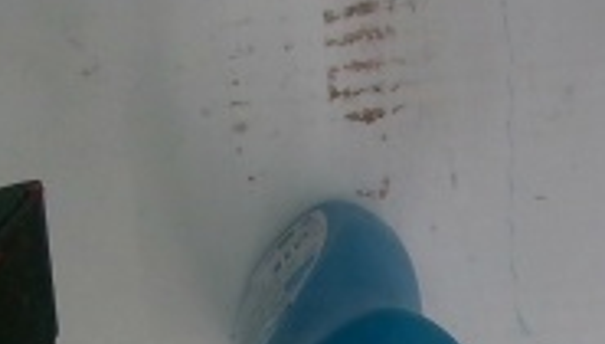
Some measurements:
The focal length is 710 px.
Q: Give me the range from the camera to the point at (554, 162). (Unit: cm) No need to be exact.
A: about 31 centimeters
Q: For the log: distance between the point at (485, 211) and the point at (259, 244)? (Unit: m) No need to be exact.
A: about 0.10 meters
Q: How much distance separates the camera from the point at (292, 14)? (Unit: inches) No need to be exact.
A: about 12 inches
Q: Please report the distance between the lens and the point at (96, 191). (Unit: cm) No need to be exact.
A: about 31 centimeters
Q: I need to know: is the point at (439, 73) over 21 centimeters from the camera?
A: yes
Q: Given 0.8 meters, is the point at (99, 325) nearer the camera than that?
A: yes
